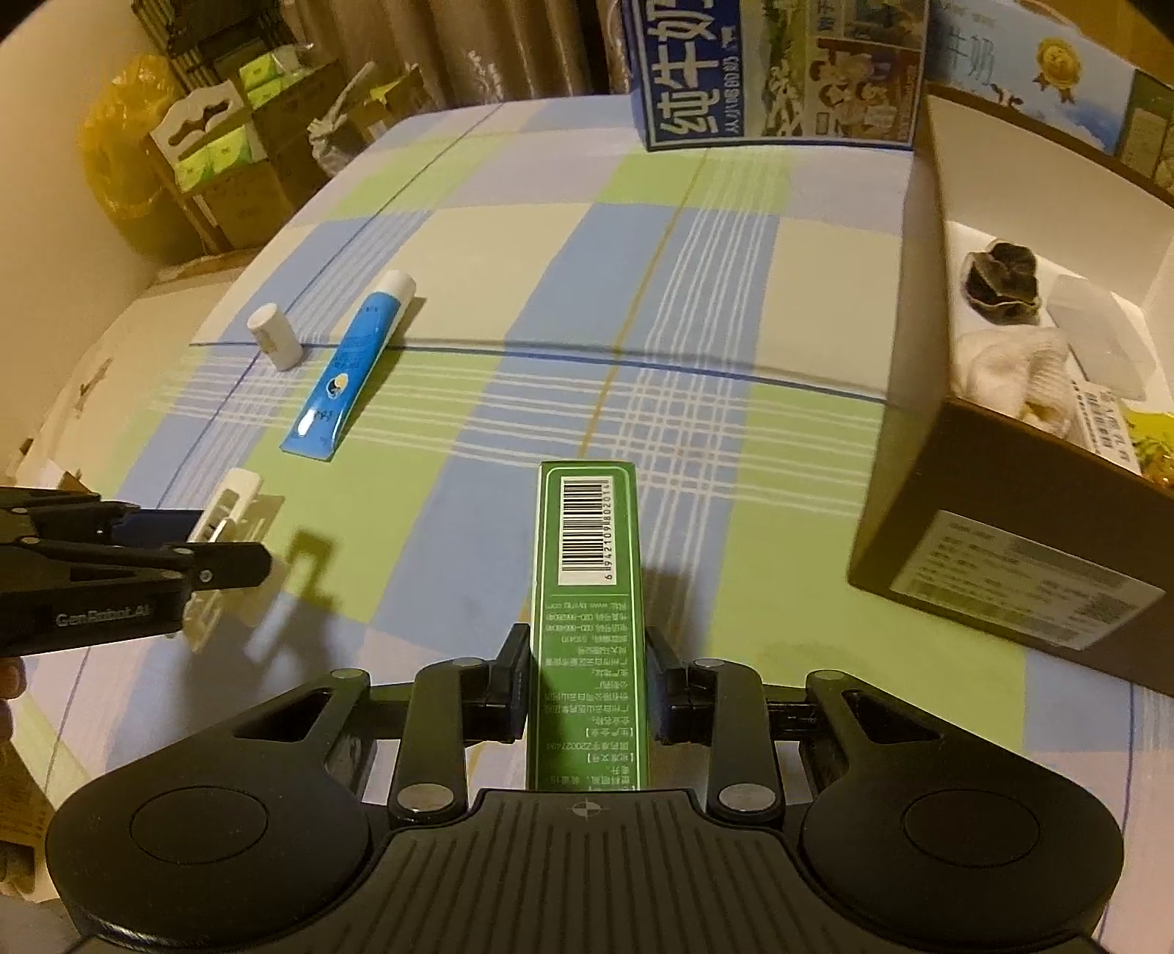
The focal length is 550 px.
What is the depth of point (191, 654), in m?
0.243
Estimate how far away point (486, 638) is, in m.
0.226
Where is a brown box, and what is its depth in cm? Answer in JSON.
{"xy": [1028, 573], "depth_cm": 14.2}
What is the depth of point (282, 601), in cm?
25.2
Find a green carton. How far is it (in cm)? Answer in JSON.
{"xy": [588, 588], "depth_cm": 13.4}
